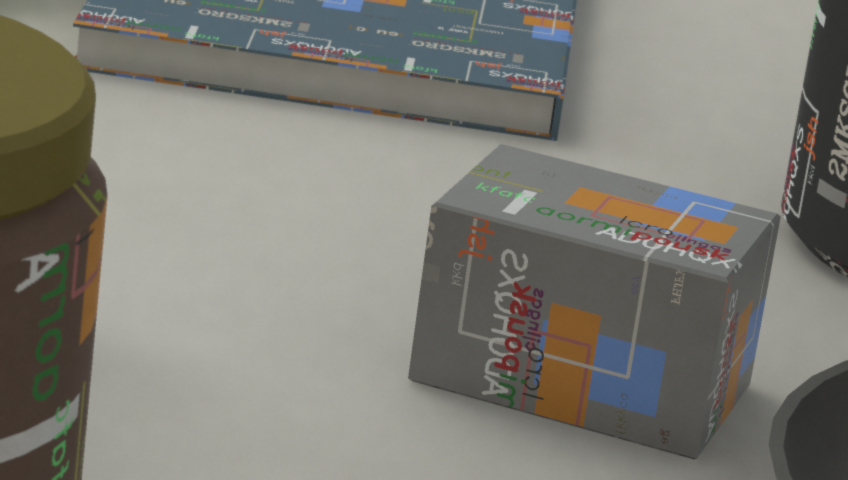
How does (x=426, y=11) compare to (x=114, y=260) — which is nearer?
(x=114, y=260)

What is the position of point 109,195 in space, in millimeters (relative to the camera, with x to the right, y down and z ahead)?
(-79, -11, 784)

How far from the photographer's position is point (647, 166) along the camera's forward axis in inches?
33.45

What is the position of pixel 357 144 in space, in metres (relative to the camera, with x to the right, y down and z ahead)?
(-0.018, -0.026, 0.838)

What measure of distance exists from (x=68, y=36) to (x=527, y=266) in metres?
0.246

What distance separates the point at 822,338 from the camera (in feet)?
2.483

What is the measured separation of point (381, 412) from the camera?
68.9cm

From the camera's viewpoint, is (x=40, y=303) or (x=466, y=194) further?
(x=466, y=194)

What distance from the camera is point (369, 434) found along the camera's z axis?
0.678 meters

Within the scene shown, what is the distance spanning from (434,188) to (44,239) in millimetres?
308

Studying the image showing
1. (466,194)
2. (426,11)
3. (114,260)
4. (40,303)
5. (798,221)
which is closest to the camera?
(40,303)

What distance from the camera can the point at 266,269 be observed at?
753 mm

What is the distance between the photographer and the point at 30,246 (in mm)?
511

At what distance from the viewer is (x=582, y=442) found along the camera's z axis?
68.8 centimetres

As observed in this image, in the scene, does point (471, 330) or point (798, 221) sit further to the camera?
point (798, 221)

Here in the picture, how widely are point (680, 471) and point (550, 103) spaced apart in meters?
0.198

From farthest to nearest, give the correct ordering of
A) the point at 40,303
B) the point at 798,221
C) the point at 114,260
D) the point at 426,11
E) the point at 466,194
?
the point at 426,11
the point at 798,221
the point at 114,260
the point at 466,194
the point at 40,303

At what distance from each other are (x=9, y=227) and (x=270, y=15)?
1.247 feet

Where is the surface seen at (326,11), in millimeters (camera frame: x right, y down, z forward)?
(-28, -66, 894)

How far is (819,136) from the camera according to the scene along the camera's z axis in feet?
2.587

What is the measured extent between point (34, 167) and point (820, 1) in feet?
1.087

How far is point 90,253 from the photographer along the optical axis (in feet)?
1.736

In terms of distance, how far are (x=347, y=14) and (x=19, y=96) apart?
0.377 meters
